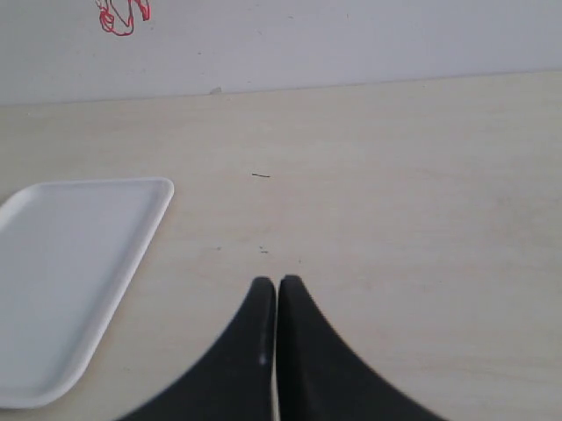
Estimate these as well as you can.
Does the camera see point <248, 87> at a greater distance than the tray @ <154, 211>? Yes.
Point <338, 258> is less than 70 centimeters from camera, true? Yes.
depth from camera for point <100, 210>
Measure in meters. About 0.467 meters.
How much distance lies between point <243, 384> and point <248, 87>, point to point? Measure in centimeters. About 64.2 centimeters.
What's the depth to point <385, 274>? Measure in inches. About 13.5 inches.
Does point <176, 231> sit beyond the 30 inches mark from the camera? No.
